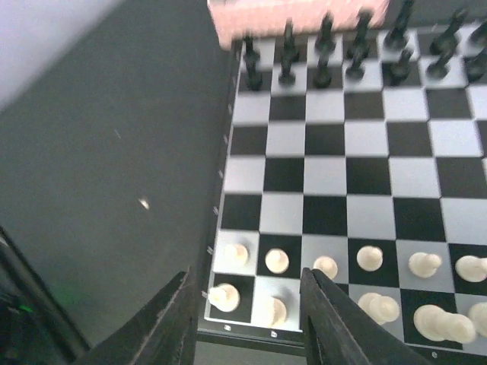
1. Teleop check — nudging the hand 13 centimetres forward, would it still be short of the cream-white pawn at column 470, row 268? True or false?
false
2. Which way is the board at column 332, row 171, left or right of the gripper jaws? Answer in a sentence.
Relative to the gripper, the board is on the right.
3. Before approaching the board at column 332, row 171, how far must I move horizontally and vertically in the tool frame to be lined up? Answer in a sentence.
The alignment correction needed for the board at column 332, row 171 in the tool frame is 6.6 centimetres to the right and 2.1 centimetres down.
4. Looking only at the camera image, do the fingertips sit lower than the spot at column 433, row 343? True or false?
False.
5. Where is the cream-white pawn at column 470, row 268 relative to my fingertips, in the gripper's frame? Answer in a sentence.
Measured from the fingertips in the gripper frame, the cream-white pawn at column 470, row 268 lies 13.8 centimetres to the right, 5.4 centimetres down and 7.1 centimetres forward.
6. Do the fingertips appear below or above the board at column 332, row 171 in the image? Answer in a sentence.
In the image, the fingertips are below the board at column 332, row 171.
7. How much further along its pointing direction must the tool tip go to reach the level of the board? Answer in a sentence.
The along-axis distance from the fingertips to the board works out to 14.1 centimetres.
